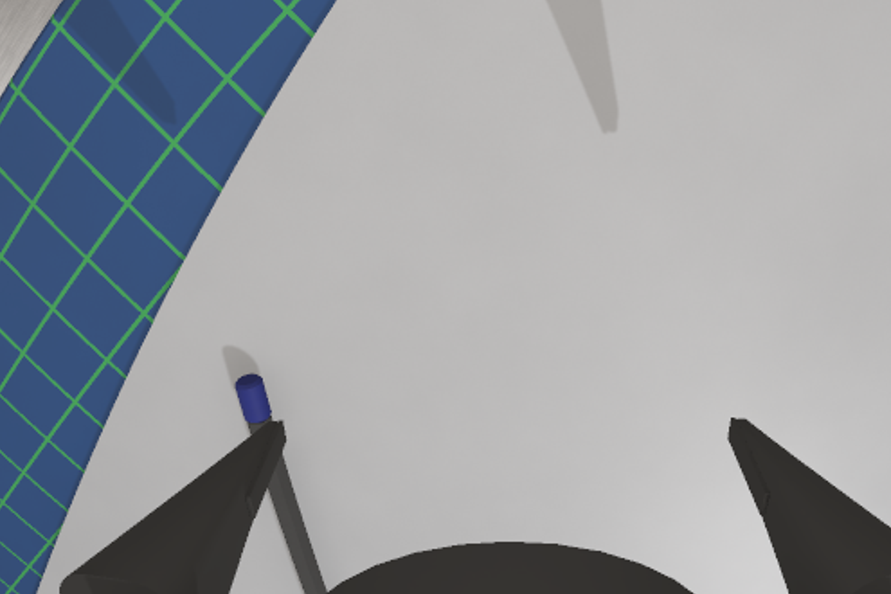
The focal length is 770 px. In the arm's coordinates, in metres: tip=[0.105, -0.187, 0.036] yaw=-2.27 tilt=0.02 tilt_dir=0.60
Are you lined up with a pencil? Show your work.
Pencil: pixel (283, 492)
Spot straight below the gripper: (509, 334)
Error right in the picture ≈ -0.074 m
Error up in the picture ≈ -0.054 m
Picture right, in the arm's axes = (cos(yaw), sin(yaw)) = (cos(-2.27), sin(-2.27)) = (-0.644, -0.765)
Picture up, in the arm's axes = (-sin(yaw), cos(yaw)) = (0.765, -0.644)
Move = error right · picture right + error up · picture up = -0.074 · (-0.644, -0.765) + (-0.054) · (0.765, -0.644) = (0.006, 0.091) m
Goal = tip + move = (0.105, -0.187) + (0.006, 0.091) = (0.111, -0.096) m
Distance to move = √(0.006² + 0.091²) = 0.091 m
Lined up (within 0.02 m)? 0.091 ≥ 0.02, so no
